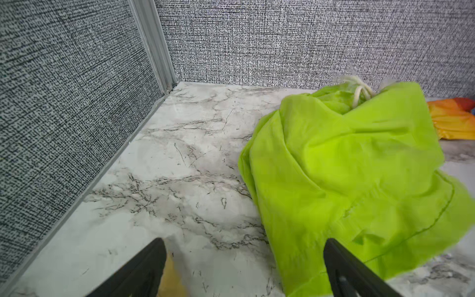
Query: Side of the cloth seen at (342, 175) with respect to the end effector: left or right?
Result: Right
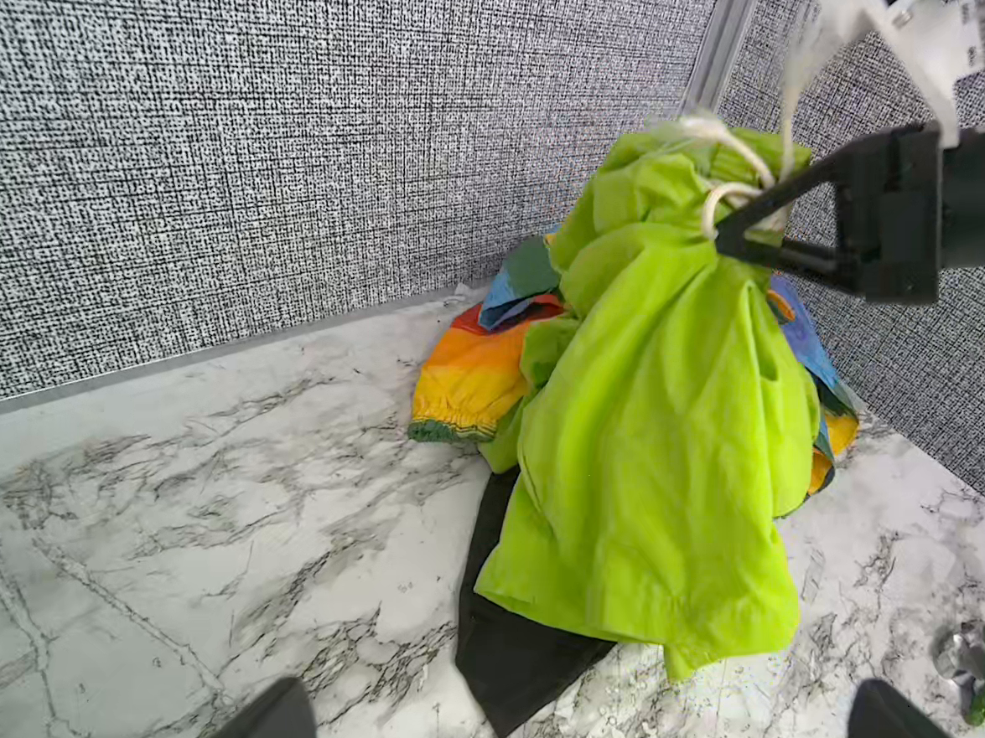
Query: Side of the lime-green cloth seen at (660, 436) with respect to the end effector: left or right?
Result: Right
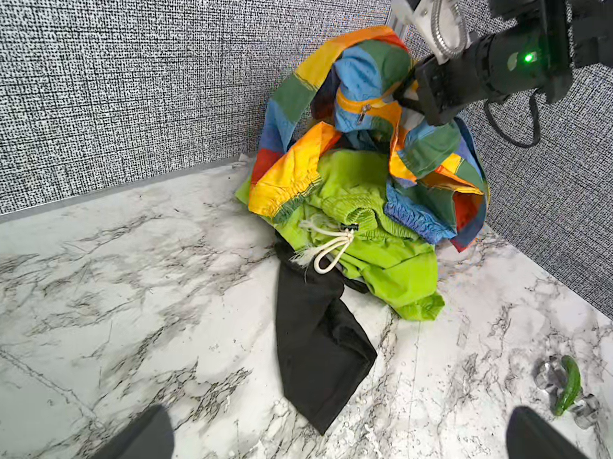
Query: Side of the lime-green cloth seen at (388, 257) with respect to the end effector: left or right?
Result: Right
